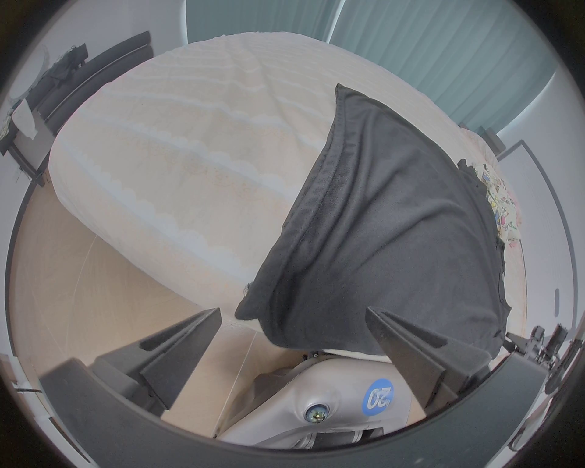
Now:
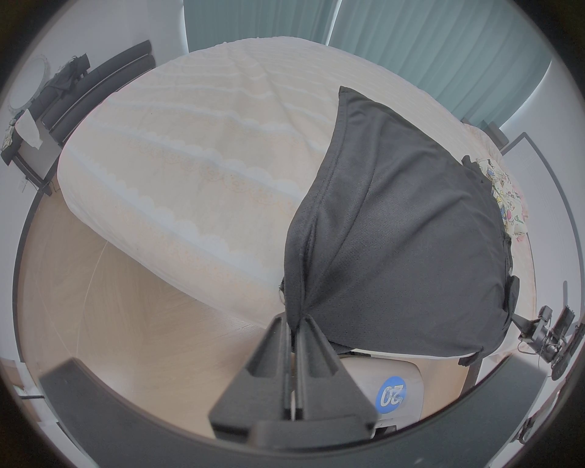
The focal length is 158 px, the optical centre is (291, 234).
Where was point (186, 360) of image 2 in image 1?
hidden
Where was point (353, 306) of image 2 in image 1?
[338, 310]
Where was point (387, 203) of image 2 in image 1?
[378, 202]
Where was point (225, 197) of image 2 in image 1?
[207, 191]
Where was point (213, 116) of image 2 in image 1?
[202, 107]
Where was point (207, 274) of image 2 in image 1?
[185, 272]
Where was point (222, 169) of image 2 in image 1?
[206, 162]
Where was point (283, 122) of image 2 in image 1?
[274, 115]
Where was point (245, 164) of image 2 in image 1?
[231, 157]
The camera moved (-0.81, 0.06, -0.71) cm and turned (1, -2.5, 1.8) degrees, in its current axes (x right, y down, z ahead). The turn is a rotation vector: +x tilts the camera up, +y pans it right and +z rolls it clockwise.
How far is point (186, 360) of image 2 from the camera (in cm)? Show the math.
Match in image 1: hidden, so can't triangulate
Depth by eye ~ 37.3 cm
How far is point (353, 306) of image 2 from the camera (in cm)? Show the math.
Match in image 1: (338, 310)
Lens distortion: too large to triangulate
Depth by eye ~ 11.7 cm
